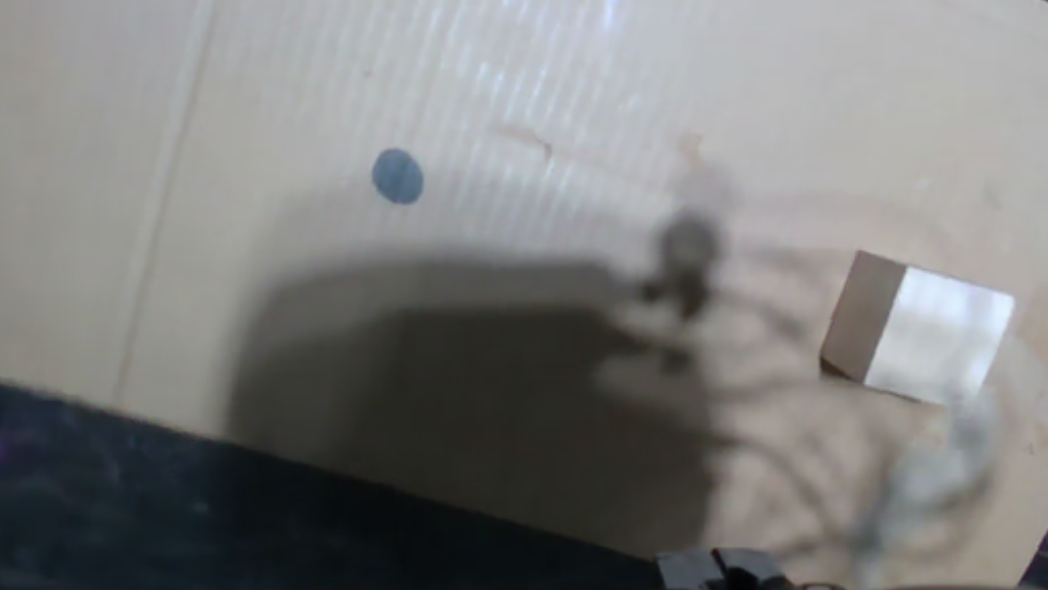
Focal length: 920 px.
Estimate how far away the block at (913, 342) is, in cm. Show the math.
Real span ≈ 5.0 cm
Opposite edges: (898, 393), (935, 272)
Span in pixels = sqrt((935 - 898)^2 + (393 - 272)^2) = 127 px
Distance = focal length * real span / span in pixels = 920 * 5.0 / 127 = 36.2 cm
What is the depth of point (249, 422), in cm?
40.4
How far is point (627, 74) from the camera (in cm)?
38.1
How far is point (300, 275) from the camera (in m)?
0.390
